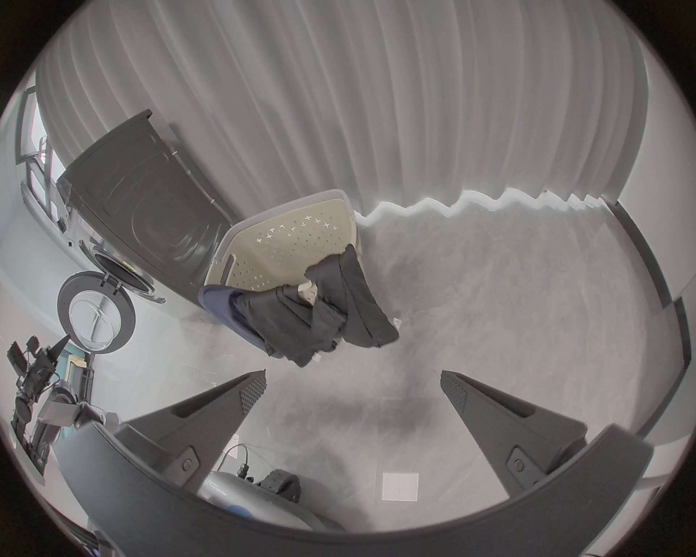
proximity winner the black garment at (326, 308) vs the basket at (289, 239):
The black garment.
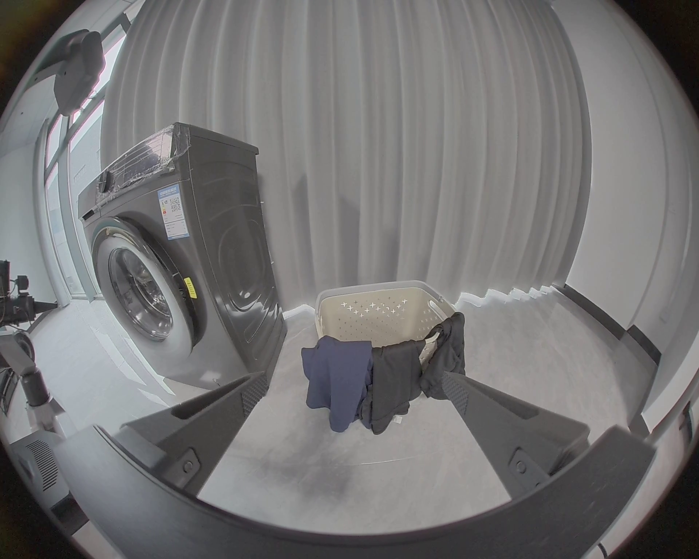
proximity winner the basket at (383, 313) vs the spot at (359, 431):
The spot at (359, 431).
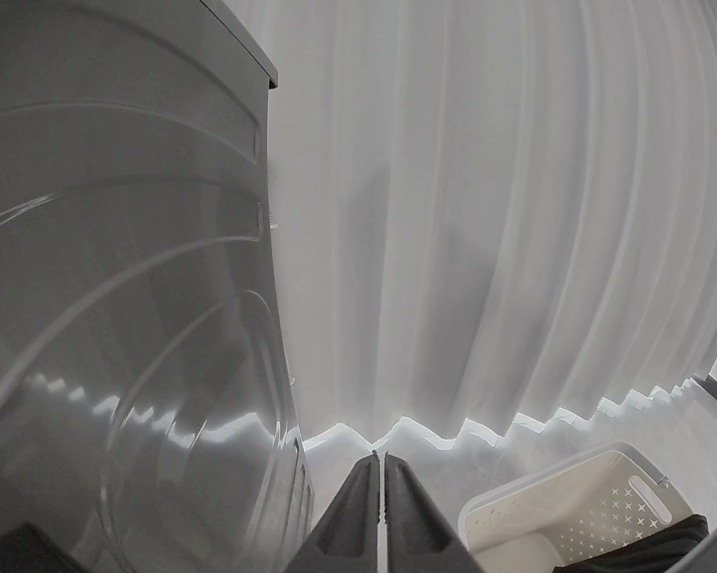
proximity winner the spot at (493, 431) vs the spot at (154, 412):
The spot at (154, 412).
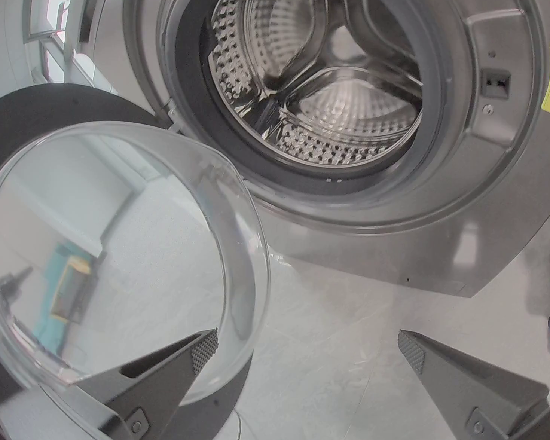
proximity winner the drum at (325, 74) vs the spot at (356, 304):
The drum at (325, 74).
